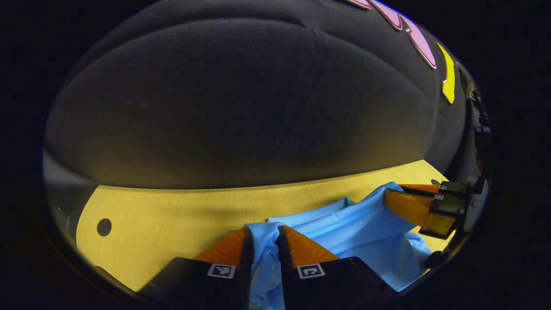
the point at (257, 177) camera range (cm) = 22.3
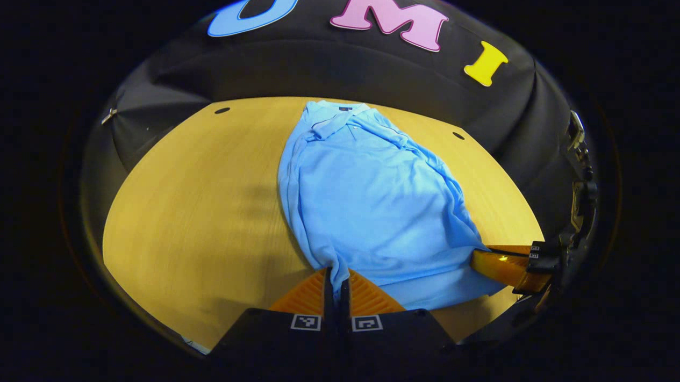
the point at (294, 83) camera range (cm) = 44.8
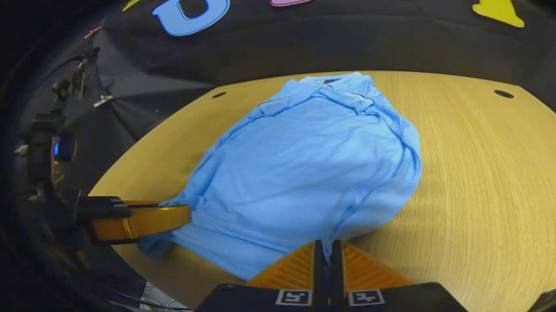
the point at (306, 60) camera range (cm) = 58.5
